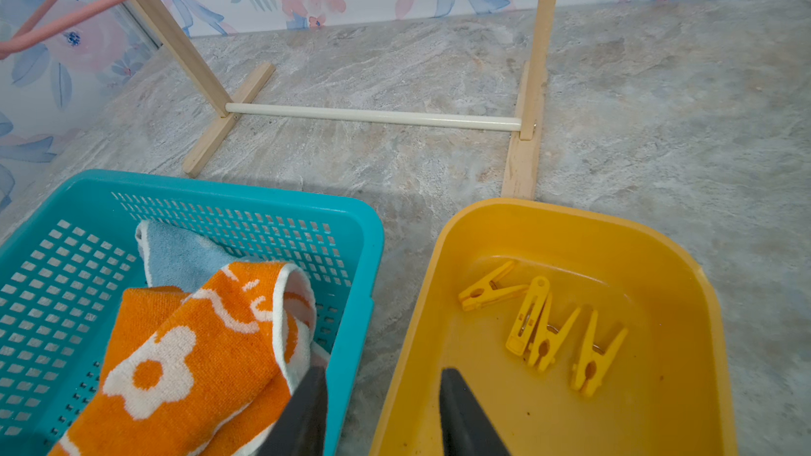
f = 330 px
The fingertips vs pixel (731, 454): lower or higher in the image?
higher
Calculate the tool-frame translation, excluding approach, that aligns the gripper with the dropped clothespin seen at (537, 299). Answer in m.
right by 0.108 and down by 0.087
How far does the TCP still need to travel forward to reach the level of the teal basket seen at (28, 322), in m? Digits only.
0.163
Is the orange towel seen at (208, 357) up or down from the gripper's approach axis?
down
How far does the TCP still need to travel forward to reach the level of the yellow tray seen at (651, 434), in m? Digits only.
0.062
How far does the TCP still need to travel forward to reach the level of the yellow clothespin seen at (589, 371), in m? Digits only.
0.094
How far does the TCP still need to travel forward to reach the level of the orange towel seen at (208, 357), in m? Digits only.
0.083
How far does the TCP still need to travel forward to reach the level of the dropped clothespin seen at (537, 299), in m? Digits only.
0.127
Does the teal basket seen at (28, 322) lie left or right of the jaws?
left
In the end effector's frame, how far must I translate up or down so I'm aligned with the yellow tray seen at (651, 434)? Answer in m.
down by 0.130
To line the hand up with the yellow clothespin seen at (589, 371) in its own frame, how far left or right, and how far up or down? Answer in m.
right by 0.138 and down by 0.118
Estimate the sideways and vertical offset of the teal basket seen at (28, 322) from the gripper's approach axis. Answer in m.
left by 0.345 and down by 0.150
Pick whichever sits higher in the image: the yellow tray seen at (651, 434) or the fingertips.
the fingertips
